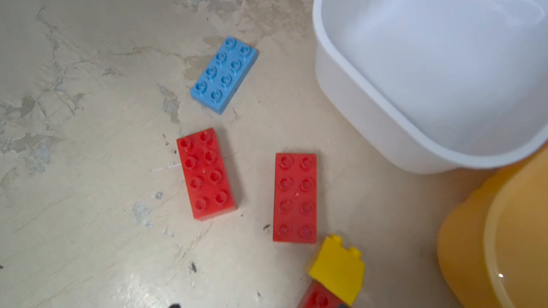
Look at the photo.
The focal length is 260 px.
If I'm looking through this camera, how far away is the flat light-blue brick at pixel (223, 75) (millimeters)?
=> Somewhere near 223 millimeters.
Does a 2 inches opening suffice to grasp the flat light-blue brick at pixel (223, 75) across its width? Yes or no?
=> yes
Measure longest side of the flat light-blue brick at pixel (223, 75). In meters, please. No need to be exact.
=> Roughly 0.06 meters.
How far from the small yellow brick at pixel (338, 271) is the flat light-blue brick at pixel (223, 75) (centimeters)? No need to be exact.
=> Estimated: 17 centimeters.
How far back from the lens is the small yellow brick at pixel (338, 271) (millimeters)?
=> The small yellow brick at pixel (338, 271) sits about 165 millimeters away.
